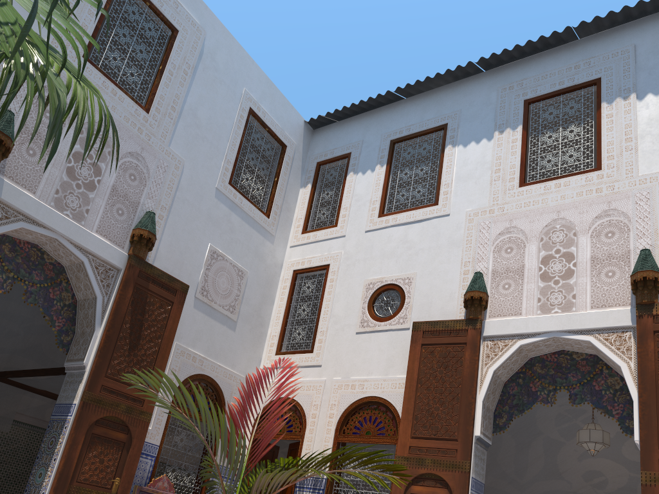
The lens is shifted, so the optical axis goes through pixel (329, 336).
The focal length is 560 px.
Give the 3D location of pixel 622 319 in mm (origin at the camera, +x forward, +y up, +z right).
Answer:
(3901, 115, 2028)

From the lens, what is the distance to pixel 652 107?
4.43m

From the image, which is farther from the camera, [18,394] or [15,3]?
[18,394]

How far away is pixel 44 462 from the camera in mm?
3961

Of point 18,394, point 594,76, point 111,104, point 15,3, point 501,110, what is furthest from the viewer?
point 18,394

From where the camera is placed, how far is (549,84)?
5.07 m

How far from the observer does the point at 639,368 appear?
3668 mm

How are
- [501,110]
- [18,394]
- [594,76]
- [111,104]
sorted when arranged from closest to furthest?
[111,104], [594,76], [501,110], [18,394]

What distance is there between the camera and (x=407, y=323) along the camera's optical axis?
4902 millimetres

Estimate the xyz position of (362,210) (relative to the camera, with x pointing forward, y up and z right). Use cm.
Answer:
(577, 128, 34)

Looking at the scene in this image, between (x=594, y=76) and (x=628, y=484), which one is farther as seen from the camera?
(x=628, y=484)

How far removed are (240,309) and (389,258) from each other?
1528 millimetres

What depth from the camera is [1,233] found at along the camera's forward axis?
12.4ft

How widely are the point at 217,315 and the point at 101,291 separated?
120 centimetres

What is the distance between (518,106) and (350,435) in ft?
11.0

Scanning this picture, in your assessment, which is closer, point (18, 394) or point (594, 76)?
point (594, 76)

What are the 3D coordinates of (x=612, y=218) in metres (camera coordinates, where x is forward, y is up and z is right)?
(4.24, 0.89, 2.13)

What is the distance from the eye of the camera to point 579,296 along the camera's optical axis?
13.6ft

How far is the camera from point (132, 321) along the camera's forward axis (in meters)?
4.38

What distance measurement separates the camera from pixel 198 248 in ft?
16.8

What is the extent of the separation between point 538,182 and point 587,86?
0.99 metres

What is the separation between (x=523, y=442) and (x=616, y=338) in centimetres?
265

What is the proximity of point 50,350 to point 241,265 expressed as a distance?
9.44ft
